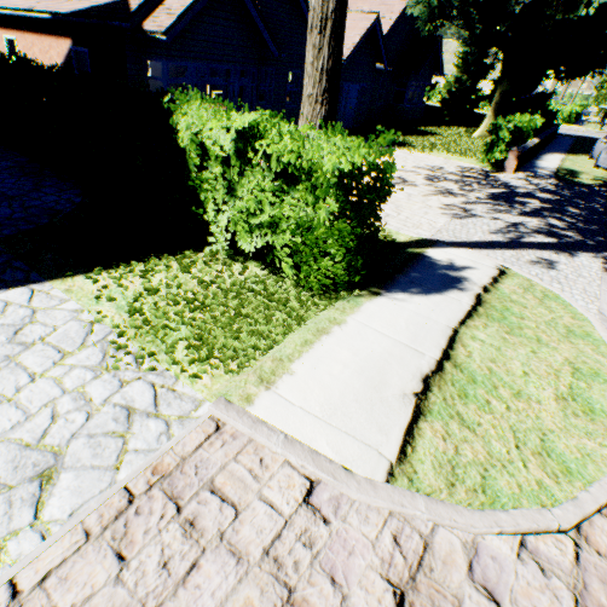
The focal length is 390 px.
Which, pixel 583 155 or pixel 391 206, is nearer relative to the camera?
pixel 391 206

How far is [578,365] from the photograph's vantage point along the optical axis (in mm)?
4999

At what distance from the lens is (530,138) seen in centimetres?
1906

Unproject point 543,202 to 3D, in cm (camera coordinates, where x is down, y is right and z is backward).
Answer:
(-312, 730, -1178)

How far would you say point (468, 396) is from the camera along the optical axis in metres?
4.29

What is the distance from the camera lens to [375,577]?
278 cm

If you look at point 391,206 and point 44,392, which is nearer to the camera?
point 44,392

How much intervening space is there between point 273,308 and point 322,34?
3836mm

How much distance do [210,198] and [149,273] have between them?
1.49 meters

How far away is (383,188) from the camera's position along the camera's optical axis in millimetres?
5224

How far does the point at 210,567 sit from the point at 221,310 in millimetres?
2956

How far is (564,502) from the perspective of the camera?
133 inches

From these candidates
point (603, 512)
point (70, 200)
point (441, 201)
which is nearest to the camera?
point (603, 512)

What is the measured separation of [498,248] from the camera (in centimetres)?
813

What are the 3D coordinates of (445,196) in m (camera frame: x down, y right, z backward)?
(-3.20, 4.18, -11.31)

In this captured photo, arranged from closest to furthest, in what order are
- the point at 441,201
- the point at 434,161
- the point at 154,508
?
the point at 154,508 < the point at 441,201 < the point at 434,161

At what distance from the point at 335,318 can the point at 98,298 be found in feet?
10.3

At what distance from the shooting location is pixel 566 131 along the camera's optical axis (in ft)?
116

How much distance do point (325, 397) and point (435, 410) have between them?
3.68ft

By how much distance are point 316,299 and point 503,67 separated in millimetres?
23810

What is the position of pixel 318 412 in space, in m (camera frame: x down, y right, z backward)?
(1.04, 0.14, -3.83)

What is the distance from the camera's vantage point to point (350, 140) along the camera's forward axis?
179 inches

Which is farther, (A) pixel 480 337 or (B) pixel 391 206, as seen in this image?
(B) pixel 391 206
